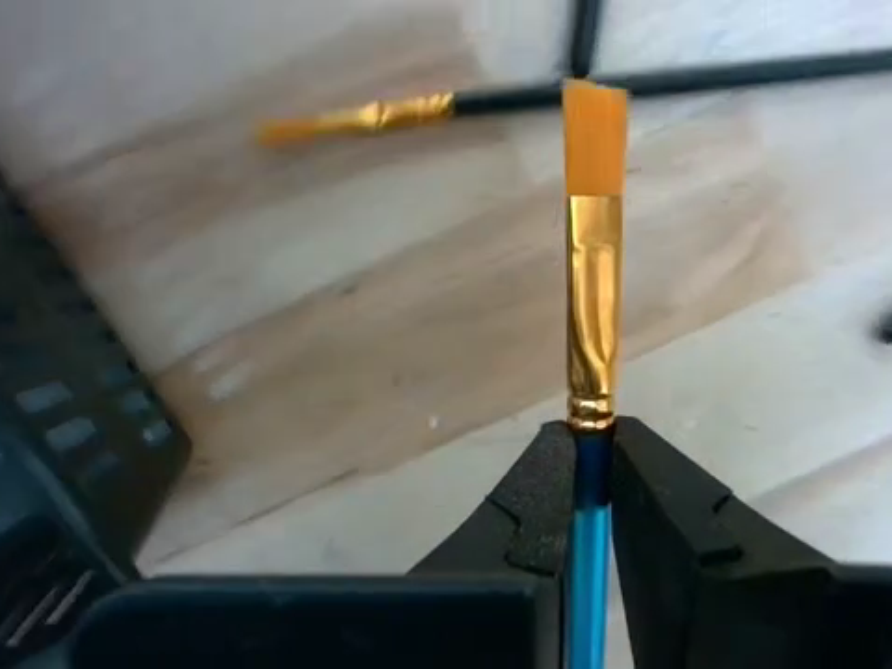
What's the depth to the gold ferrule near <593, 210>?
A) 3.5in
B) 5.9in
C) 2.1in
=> A)
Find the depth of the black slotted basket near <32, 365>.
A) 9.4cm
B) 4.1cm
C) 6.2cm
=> A)
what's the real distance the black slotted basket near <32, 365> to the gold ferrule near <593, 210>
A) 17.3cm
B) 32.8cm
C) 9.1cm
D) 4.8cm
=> C)
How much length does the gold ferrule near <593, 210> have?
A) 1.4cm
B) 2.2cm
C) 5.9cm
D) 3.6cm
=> D)
